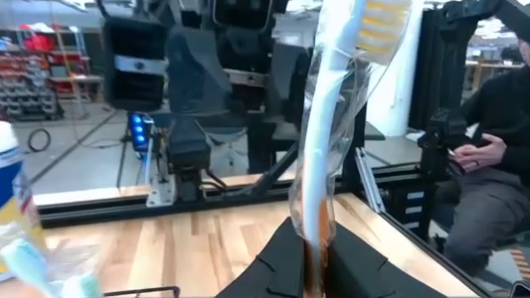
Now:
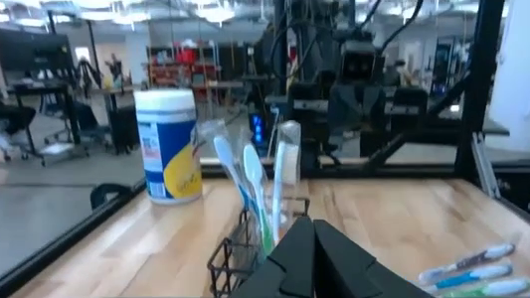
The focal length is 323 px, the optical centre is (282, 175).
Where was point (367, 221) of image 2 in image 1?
hidden
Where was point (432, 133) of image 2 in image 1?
hidden
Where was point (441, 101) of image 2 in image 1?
hidden
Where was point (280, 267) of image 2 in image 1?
on the gripper
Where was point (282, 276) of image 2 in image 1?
on the gripper
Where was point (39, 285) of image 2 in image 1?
out of view
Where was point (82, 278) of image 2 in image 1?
out of view
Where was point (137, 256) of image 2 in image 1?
out of view
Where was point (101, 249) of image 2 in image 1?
out of view
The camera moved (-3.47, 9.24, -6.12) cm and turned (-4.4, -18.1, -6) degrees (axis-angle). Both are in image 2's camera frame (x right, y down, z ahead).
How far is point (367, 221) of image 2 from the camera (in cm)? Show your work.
Match in image 1: hidden, so can't triangulate
Depth by eye ~ 54.6 cm
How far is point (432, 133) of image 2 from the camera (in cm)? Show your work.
Match in image 1: hidden, so can't triangulate
Depth by eye ~ 75.1 cm
